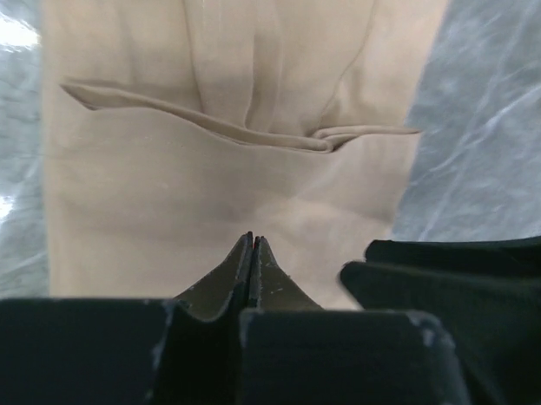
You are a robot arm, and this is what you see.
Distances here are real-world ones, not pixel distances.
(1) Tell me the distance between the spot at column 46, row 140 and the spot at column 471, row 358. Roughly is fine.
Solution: 19 cm
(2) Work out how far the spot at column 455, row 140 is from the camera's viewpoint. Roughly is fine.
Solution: 29 cm
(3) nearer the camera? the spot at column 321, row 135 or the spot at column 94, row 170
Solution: The spot at column 94, row 170
